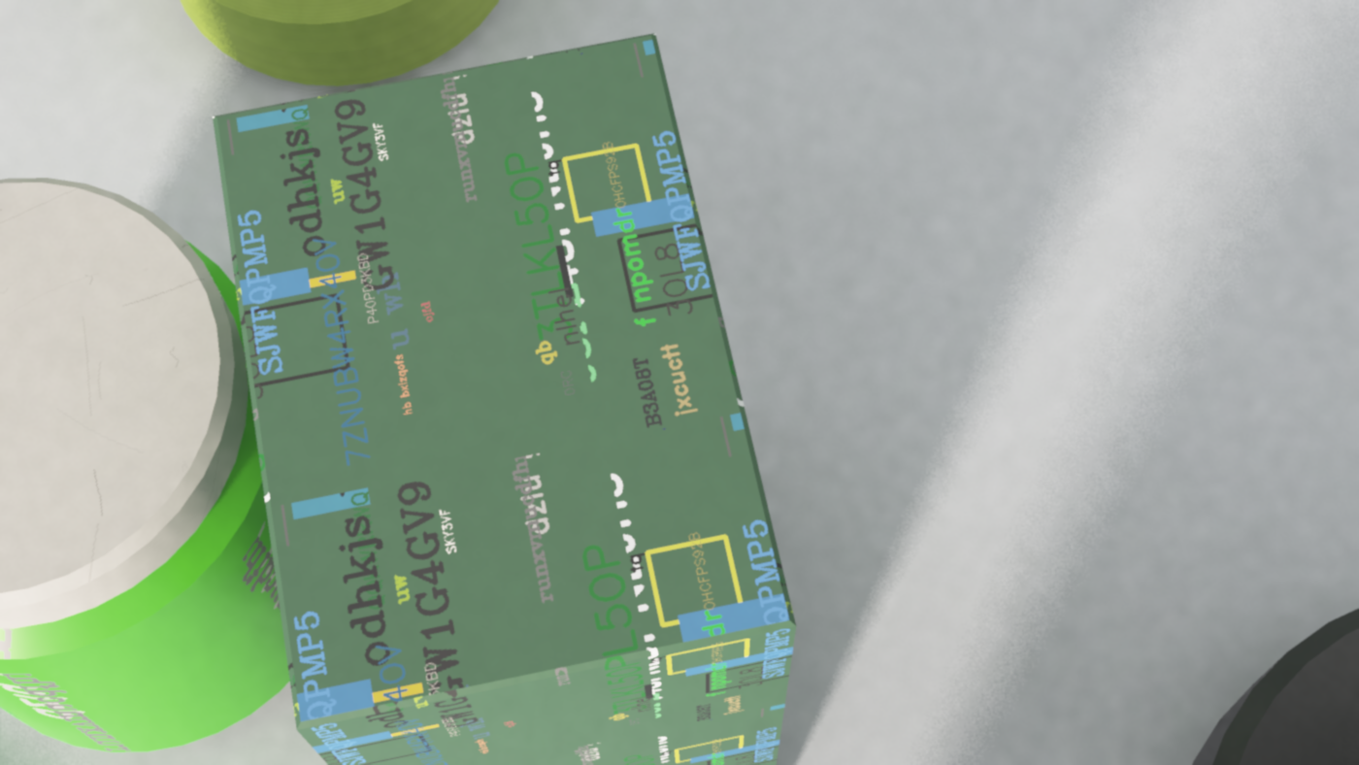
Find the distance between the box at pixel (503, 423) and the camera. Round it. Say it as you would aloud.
twenty-eight centimetres
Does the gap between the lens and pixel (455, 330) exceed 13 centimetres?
yes
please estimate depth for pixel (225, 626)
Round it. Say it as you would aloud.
thirty-seven centimetres
